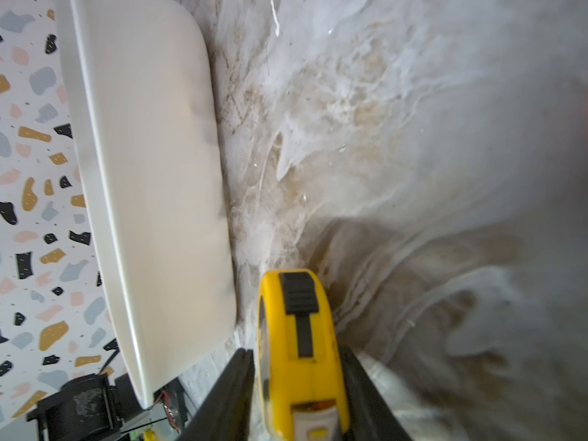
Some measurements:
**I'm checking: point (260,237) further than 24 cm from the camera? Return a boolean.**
false

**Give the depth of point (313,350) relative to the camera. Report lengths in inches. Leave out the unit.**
3

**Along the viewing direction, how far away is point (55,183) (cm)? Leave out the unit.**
56

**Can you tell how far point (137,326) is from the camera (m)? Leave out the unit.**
0.12

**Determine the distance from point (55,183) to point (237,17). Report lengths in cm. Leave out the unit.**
67

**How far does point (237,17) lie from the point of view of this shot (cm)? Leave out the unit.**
13

